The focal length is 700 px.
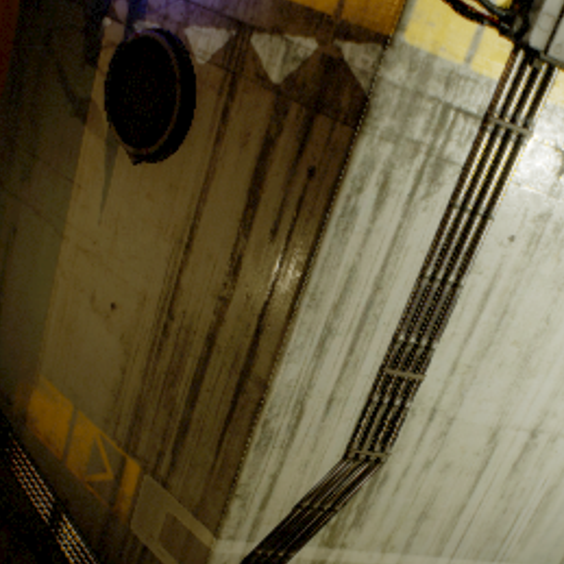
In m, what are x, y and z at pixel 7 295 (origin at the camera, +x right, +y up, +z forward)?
(-2.32, -0.16, 6.25)

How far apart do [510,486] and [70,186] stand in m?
4.05

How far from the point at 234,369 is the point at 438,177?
1.75m

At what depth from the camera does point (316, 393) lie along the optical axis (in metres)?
4.38

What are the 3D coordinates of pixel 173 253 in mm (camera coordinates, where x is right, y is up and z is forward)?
(-711, 156, 4838)

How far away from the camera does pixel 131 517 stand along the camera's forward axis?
5284 millimetres

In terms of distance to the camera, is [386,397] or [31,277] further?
[31,277]

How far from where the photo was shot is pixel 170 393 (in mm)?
4918

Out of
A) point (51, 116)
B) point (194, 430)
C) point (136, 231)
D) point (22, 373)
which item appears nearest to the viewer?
point (194, 430)

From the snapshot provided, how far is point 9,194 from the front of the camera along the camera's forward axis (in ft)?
20.1

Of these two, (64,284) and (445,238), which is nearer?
(445,238)

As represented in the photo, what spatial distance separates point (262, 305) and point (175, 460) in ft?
4.67

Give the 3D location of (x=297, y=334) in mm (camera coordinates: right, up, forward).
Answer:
(107, -339, 4193)

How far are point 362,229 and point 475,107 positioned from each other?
0.91 metres

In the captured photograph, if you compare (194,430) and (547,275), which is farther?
(194,430)

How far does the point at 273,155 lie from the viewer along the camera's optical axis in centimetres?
422

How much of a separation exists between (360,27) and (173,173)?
5.35ft

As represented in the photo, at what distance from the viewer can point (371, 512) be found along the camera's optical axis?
15.9ft

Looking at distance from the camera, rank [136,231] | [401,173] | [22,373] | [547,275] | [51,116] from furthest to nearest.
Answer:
[22,373] > [51,116] > [136,231] > [547,275] > [401,173]

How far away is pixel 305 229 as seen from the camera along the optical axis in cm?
408

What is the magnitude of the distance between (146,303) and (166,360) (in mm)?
429

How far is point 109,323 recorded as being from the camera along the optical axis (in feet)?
17.5

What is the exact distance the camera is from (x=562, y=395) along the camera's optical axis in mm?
4792
